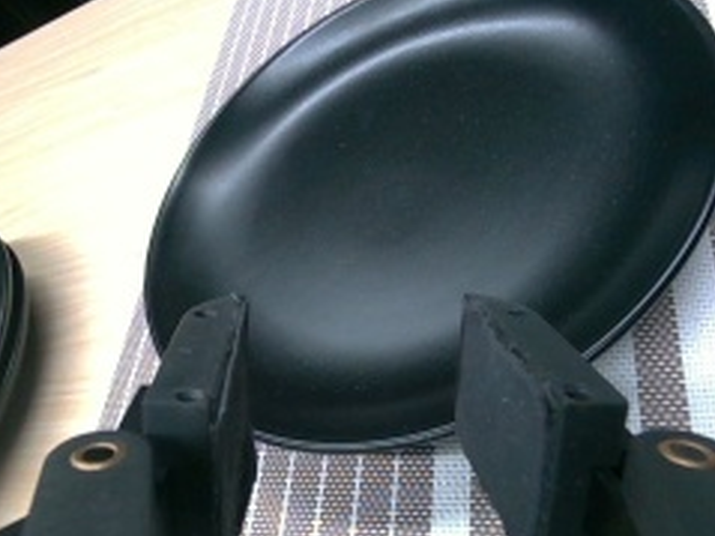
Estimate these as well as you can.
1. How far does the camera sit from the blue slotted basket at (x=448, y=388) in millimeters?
not in this picture
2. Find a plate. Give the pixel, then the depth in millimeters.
(x=459, y=169), 254 mm
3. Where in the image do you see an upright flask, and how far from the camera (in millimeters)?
not visible
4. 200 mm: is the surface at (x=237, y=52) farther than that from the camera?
yes
